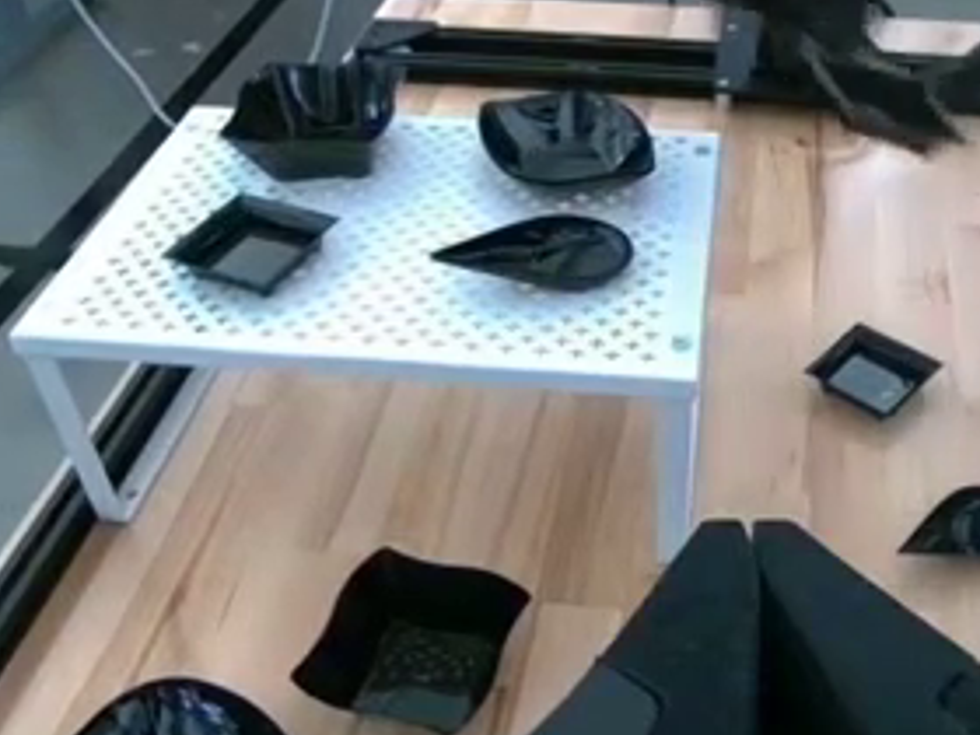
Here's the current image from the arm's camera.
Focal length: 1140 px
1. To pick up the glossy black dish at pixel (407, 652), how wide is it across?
~8.3cm.
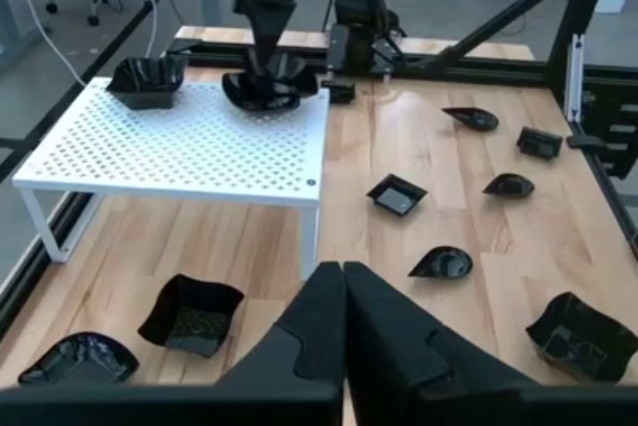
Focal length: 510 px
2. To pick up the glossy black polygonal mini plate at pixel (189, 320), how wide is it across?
~8.2cm.
